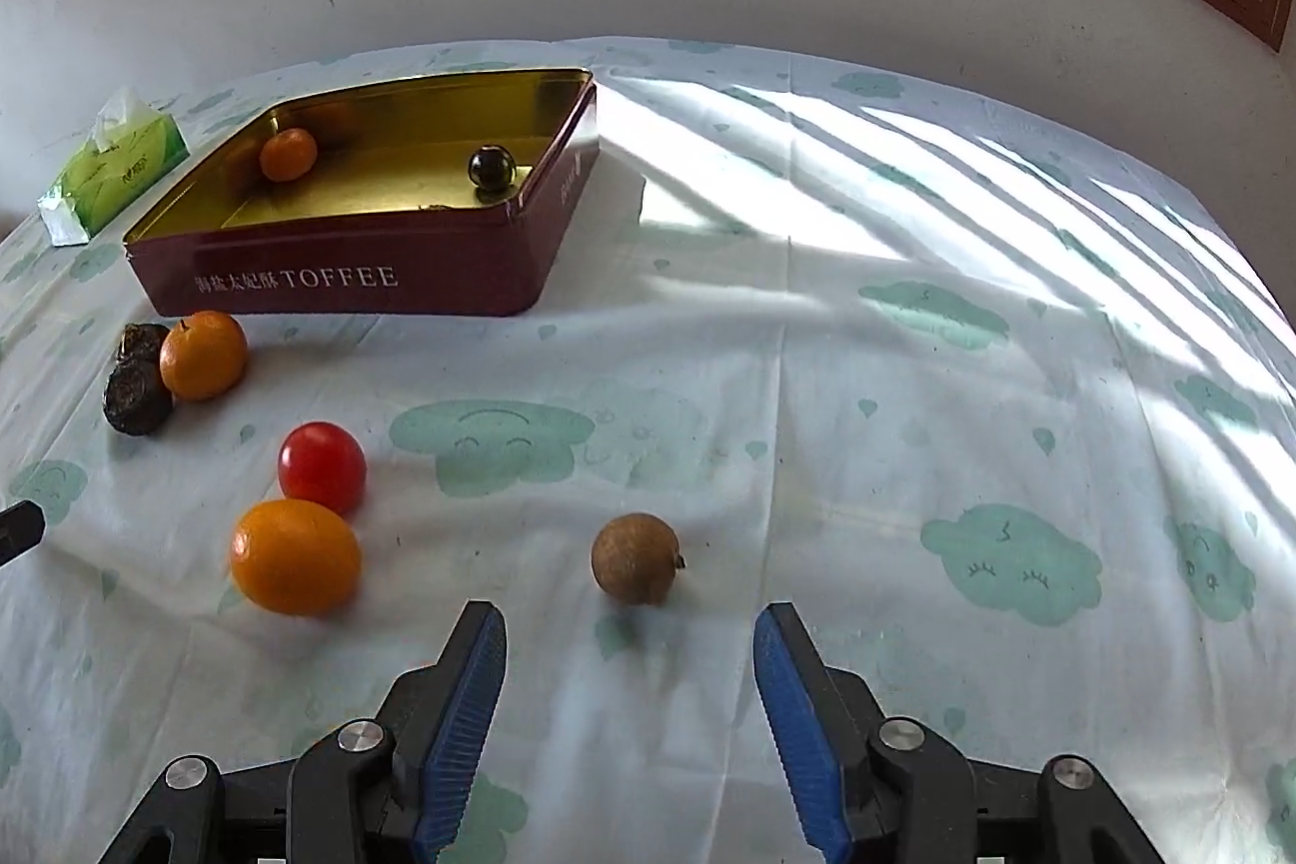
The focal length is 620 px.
- Pulling the large orange at column 295, row 558 to centre it in the picture: is the trailing edge its left or right side?
A. right B. left
- B. left
- With y measured upward from the image's bottom edge, is the y of the dark wrinkled fruit at column 140, row 401 greater than the y of the small dark round fruit at column 634, row 549?
A. yes B. no
- A. yes
- Would pulling the small dark round fruit at column 634, row 549 toward the dark wrinkled fruit at column 140, row 401 mean dragging it to the left in the image?
A. yes B. no
- A. yes
- To fix the centring error on the dark wrinkled fruit at column 140, row 401, should the camera be rotated right or left?
A. right B. left
- B. left
